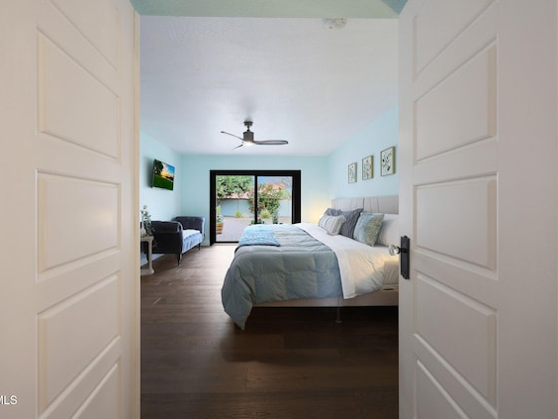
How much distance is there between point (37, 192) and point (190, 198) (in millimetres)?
6267

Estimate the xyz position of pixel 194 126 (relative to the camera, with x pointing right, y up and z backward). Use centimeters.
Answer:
(-144, 140, -417)

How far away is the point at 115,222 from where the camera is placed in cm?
98

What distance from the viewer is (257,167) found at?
6737mm

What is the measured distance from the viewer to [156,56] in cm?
222

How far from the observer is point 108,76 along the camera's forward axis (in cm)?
92

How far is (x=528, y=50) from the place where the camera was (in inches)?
23.9

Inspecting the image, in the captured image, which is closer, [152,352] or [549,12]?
[549,12]

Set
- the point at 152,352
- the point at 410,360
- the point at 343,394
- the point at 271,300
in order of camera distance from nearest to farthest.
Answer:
1. the point at 410,360
2. the point at 343,394
3. the point at 152,352
4. the point at 271,300

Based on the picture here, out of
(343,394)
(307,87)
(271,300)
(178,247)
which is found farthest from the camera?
(178,247)

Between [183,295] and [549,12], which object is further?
[183,295]

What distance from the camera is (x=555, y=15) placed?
1.81 ft

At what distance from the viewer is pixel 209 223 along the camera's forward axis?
21.9 feet

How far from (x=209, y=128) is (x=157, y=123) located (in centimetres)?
82

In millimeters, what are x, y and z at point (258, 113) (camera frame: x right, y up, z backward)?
(-307, 1371, -3605)

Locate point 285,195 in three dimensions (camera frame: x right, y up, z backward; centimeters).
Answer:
(14, 38, -703)

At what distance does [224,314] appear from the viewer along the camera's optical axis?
8.39 feet

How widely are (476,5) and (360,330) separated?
2.30 meters

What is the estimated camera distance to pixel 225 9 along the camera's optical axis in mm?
1251

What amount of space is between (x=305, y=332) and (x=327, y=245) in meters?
0.93

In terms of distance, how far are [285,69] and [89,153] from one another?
2164 mm

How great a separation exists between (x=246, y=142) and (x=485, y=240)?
365 centimetres

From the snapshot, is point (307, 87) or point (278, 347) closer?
point (278, 347)
